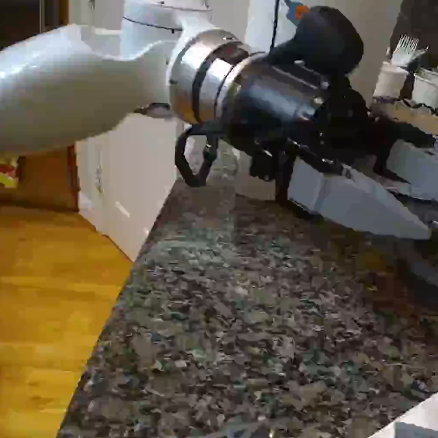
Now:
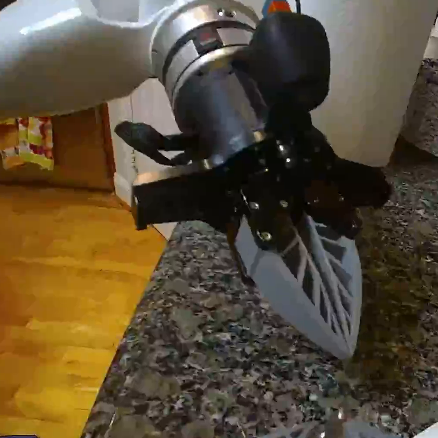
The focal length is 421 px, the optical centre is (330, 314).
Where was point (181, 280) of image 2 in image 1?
[142, 311]
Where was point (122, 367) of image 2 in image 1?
[86, 392]
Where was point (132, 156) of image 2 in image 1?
[98, 177]
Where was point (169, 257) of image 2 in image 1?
[130, 288]
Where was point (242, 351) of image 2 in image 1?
[197, 378]
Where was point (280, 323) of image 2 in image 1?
[233, 350]
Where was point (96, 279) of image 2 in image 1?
[59, 299]
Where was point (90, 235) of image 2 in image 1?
[53, 254]
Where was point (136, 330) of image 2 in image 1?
[99, 358]
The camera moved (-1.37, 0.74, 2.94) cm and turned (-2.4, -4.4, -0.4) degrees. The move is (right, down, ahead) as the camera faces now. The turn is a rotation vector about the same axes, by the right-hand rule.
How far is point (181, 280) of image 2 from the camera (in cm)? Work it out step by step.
Same point in image 1: (142, 311)
Lens distortion: small
Without the rotation = (142, 311) rotated by (2.4, 4.4, 0.4) degrees = (179, 293)
Shift in y = 293 − 280 = 13 px
Pixels from centre = 293 − 314 = -21 px
Depth = (focal length × move down − pixels from centre × move ahead) / shift = (421 × 0.74 − (-21) × 2.94) / 13 = (311.54 − (-61.74)) / 13 = 373.28 / 13 = 28.7 cm
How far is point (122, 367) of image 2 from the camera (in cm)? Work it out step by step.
Same point in image 1: (86, 392)
Lens distortion: too large to triangulate
Depth ≈ 23.1 cm
